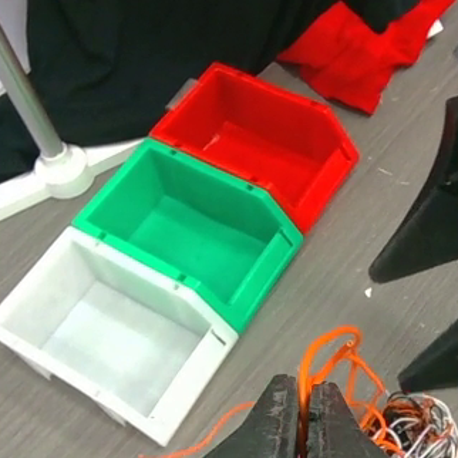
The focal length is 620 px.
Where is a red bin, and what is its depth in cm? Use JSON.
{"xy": [261, 125], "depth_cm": 68.5}
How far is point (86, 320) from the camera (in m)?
0.607
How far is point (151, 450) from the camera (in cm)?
55.3
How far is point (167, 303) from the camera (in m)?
0.570
